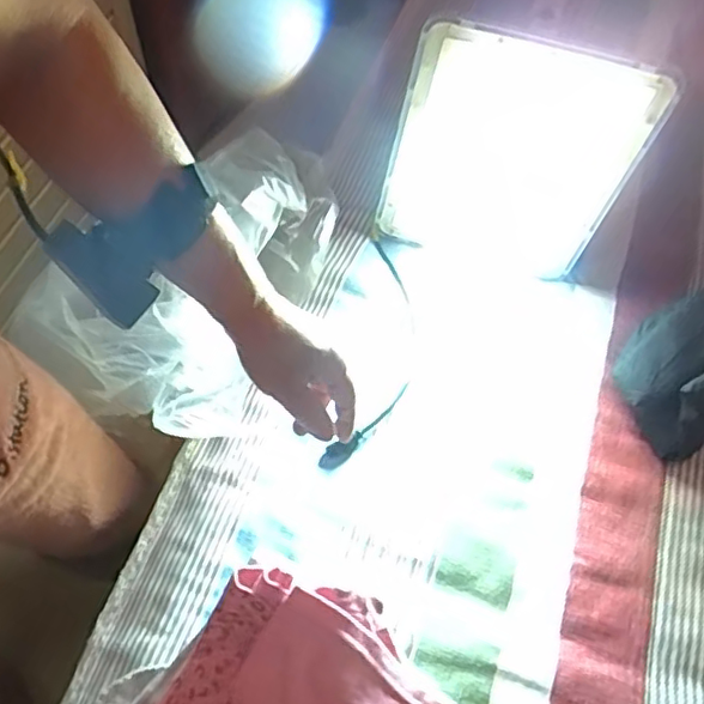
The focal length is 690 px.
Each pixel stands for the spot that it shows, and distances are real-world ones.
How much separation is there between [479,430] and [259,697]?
32.9 centimetres

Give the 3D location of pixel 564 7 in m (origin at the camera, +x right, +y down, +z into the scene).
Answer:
(0.393, -0.641, 1.312)

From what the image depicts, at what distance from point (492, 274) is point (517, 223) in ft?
0.246

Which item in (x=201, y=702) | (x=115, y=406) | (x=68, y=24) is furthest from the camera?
(x=115, y=406)

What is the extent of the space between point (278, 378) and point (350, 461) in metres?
0.236

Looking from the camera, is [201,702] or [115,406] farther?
[115,406]

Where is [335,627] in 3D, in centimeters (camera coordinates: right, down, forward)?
(-1.2, 19.3, 48.9)

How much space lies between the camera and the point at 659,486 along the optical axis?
2.258ft

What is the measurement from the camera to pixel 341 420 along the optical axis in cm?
52.1

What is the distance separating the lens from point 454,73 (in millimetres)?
654

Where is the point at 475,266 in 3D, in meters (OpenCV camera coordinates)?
(0.146, -0.102, 0.837)

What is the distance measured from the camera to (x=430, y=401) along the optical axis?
27.81 inches

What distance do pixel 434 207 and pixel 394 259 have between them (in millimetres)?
83

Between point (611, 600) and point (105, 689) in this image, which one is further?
point (611, 600)

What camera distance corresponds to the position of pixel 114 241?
0.401 meters

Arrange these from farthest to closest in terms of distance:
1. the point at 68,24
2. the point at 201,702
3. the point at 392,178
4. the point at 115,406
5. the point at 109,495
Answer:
the point at 392,178, the point at 109,495, the point at 115,406, the point at 201,702, the point at 68,24

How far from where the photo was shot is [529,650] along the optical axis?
1.973 feet

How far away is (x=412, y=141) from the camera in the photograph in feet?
2.419

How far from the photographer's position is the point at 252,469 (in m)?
0.666

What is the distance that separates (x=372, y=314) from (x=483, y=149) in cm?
20.6

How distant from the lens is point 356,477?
0.675m

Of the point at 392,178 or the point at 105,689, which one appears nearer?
the point at 105,689

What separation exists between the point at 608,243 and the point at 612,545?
0.431m
